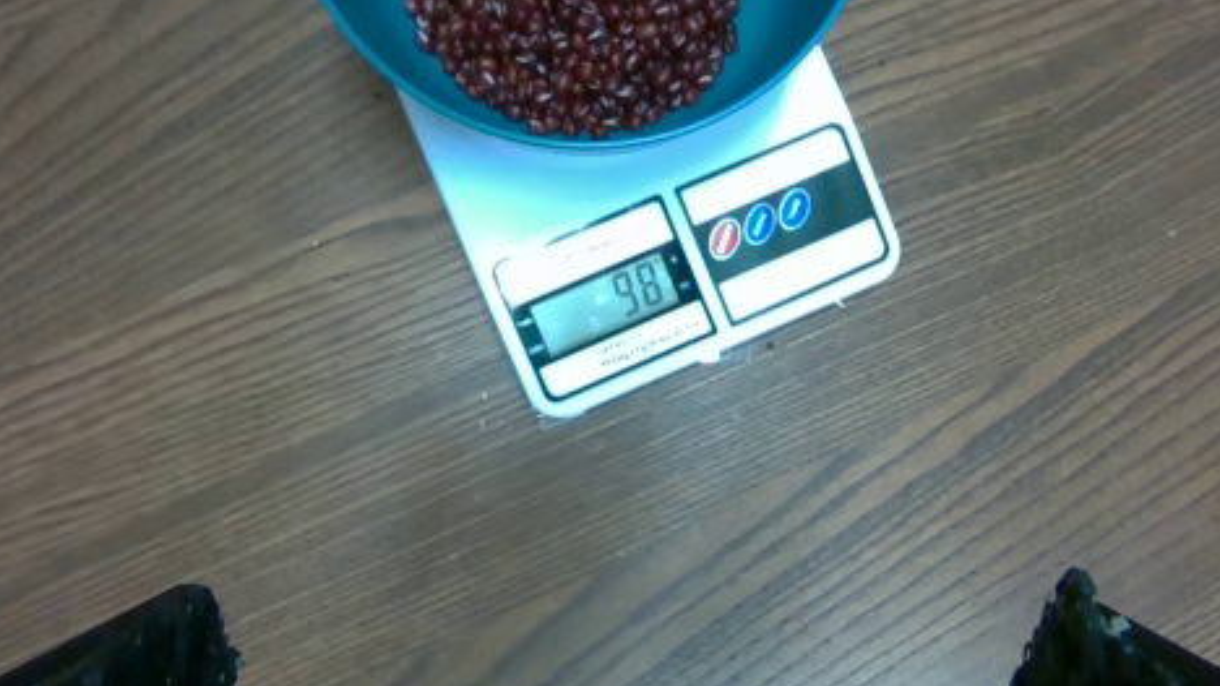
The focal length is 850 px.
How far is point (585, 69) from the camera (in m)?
0.28
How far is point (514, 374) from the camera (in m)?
0.33
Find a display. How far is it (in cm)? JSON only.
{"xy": [608, 303], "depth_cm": 31.5}
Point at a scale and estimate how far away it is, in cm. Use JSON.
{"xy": [655, 251], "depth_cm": 31.5}
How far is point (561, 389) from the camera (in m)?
0.32
